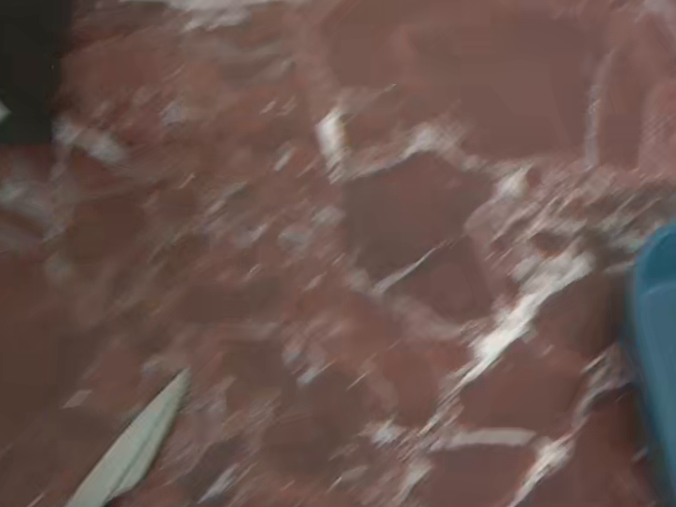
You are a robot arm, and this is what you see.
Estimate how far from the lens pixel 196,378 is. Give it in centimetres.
37.4 centimetres
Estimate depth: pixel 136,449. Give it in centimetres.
35.6 centimetres
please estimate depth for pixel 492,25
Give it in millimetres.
458 millimetres
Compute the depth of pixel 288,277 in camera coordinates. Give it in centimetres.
39.1 centimetres
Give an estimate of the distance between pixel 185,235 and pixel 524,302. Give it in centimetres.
19.9 centimetres
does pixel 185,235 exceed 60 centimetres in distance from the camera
no
